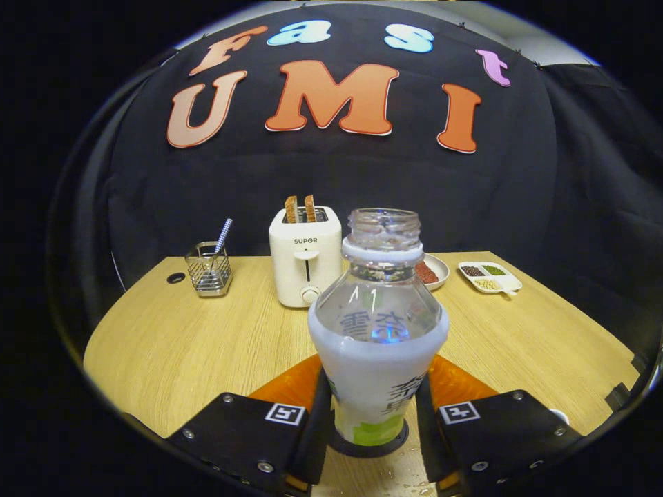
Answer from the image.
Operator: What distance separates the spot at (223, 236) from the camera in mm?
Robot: 460 millimeters.
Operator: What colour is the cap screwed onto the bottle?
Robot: There's no cap; the bottle is open
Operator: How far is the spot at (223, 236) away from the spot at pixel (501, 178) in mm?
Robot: 910 millimeters.
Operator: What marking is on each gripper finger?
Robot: A black and white square tag
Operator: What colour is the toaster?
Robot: White
